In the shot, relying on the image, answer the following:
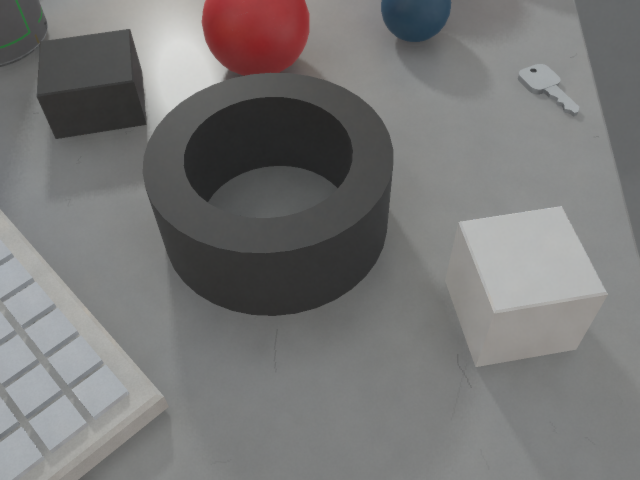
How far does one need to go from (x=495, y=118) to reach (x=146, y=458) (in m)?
0.257

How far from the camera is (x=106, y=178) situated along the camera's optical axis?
364mm

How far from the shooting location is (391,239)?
33.5 centimetres

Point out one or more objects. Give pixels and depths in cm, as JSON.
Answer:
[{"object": "block", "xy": [91, 84], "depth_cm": 36.1}, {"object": "key", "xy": [546, 85], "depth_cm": 39.7}]

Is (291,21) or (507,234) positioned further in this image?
(291,21)

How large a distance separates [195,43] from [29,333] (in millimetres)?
225

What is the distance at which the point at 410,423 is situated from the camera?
0.277 metres

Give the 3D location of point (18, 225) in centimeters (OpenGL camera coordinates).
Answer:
(-15.3, 0.7, -34.5)

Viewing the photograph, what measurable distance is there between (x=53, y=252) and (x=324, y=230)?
145mm

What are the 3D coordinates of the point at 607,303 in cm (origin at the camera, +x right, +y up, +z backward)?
(13.1, -2.9, -31.0)

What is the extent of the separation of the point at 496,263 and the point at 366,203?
2.30 inches

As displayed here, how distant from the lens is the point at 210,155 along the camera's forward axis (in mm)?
337

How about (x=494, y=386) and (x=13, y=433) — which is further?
(x=494, y=386)

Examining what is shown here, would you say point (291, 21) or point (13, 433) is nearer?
point (13, 433)

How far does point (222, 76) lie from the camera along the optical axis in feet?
1.357

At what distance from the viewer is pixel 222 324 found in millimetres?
307

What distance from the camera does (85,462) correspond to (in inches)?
10.24

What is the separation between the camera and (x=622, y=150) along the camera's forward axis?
1.440 m
